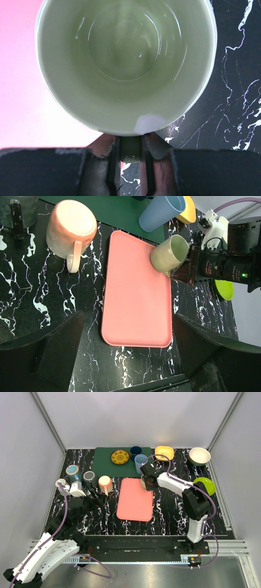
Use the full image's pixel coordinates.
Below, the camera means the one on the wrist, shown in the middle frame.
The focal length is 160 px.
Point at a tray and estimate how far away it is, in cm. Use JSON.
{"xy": [136, 294], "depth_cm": 43.6}
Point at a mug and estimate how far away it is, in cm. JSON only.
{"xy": [170, 253], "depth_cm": 41.6}
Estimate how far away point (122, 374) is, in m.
0.36
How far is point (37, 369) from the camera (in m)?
0.07
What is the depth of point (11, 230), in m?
0.30
